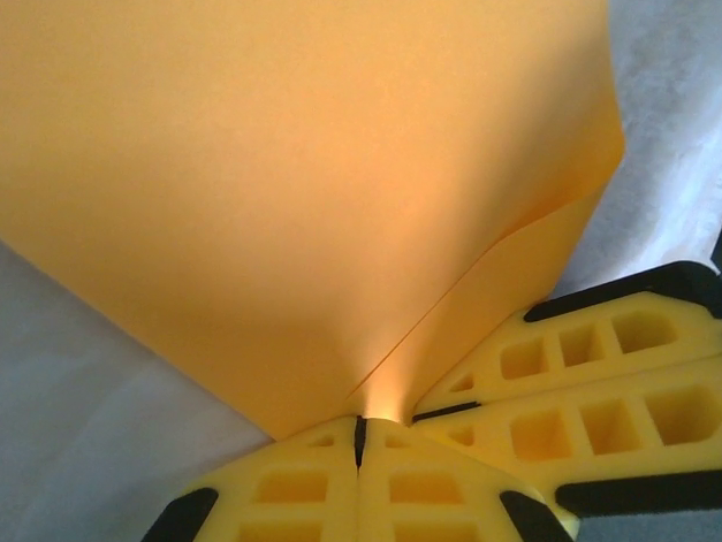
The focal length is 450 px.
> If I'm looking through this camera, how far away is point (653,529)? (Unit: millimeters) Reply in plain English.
From the viewpoint of this photo, point (653,529) is 67 mm away.
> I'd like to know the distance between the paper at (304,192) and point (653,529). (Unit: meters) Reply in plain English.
The distance of the paper at (304,192) from point (653,529) is about 0.072 m.
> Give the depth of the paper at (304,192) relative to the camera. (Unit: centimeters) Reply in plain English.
The camera sees the paper at (304,192) at a depth of 6.2 cm.
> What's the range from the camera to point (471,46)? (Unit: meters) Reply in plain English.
Relative to the camera, point (471,46) sits at a depth of 0.069 m.
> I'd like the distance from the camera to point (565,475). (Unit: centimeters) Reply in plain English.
Along the camera's viewing axis, point (565,475) is 7.7 cm out.
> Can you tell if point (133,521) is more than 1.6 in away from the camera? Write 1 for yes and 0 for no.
1
